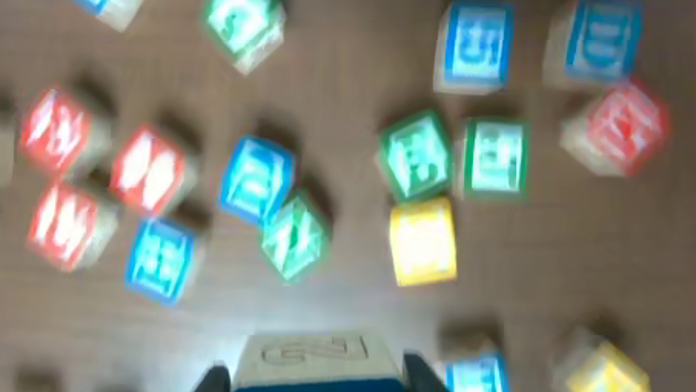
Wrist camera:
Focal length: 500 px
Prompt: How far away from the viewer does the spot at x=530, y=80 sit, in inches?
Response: Approximately 10.9 in.

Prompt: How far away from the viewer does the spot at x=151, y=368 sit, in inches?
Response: Approximately 11.2 in.

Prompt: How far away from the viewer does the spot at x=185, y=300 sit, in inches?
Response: Approximately 11.1 in.

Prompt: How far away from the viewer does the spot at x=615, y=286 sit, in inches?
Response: Approximately 11.2 in.

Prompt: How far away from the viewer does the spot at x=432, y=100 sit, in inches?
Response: Approximately 10.9 in.

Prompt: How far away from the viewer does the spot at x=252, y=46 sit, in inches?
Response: Approximately 9.7 in.

